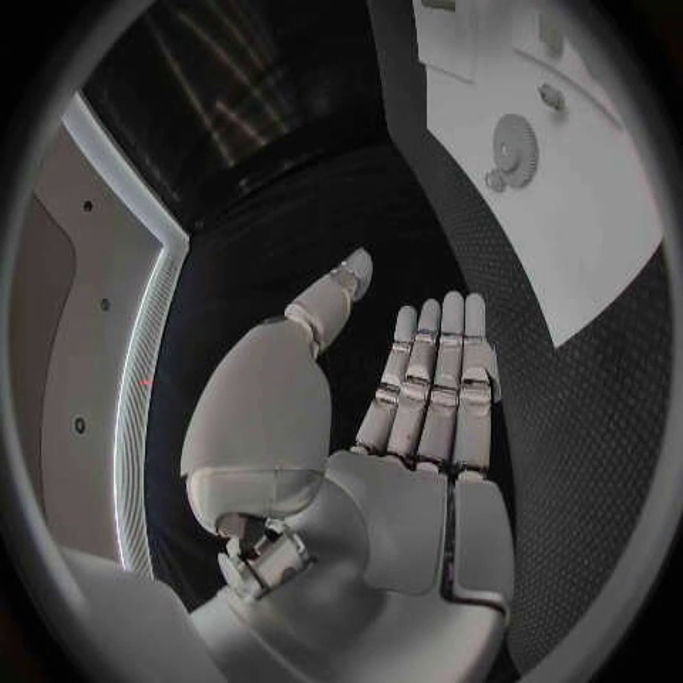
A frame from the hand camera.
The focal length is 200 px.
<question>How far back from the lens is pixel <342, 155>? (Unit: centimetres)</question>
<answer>117.6 centimetres</answer>
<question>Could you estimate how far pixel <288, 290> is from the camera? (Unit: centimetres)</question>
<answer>87.9 centimetres</answer>
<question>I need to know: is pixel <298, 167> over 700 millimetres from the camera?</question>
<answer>yes</answer>
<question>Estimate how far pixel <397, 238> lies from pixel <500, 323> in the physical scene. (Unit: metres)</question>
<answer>0.691 metres</answer>
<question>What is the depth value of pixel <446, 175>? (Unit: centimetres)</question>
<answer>28.0 centimetres</answer>
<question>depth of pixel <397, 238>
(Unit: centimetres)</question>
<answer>82.2 centimetres</answer>
